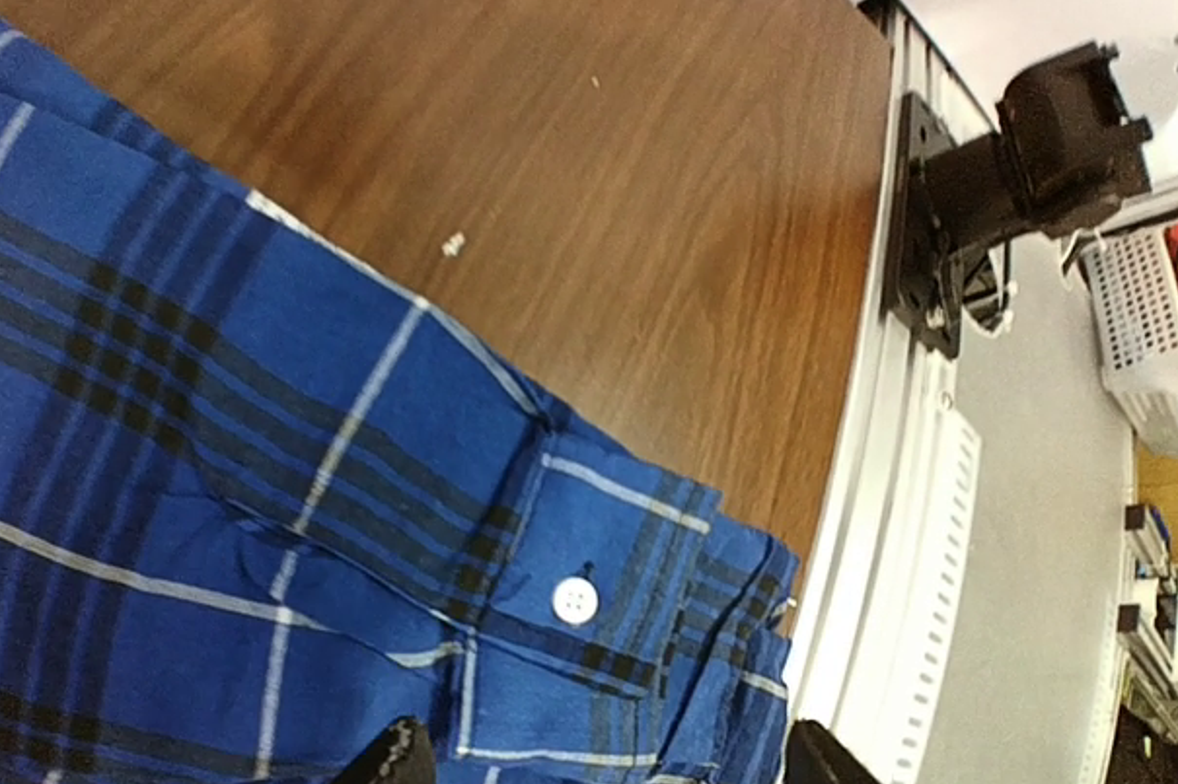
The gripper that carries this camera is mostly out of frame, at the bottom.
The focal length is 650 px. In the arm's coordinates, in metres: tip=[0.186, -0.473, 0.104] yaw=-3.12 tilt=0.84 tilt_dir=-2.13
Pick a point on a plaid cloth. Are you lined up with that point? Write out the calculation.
Plaid cloth: at (275, 518)
Where the gripper would land if it went straight down: (446, 680)
Gap right in the picture ~ -0.046 m
Gap up in the picture ~ 0.039 m
Picture right, in the arm's axes = (cos(yaw), sin(yaw)) = (cos(-3.12), sin(-3.12)) = (-1.000, -0.022)
Picture up, in the arm's axes = (-sin(yaw), cos(yaw)) = (0.022, -1.000)
Move = gap right * picture right + gap up * picture up = -0.046 * (-1.000, -0.022) + 0.039 * (0.022, -1.000) = (0.047, -0.038) m
Goal = tip + move = (0.186, -0.473) + (0.047, -0.038) = (0.233, -0.511) m
Distance to move = sqrt(0.047**2 + (-0.038)**2) = 0.060 m
Lined up (within 0.02 m)? 0.060 >= 0.02, so no
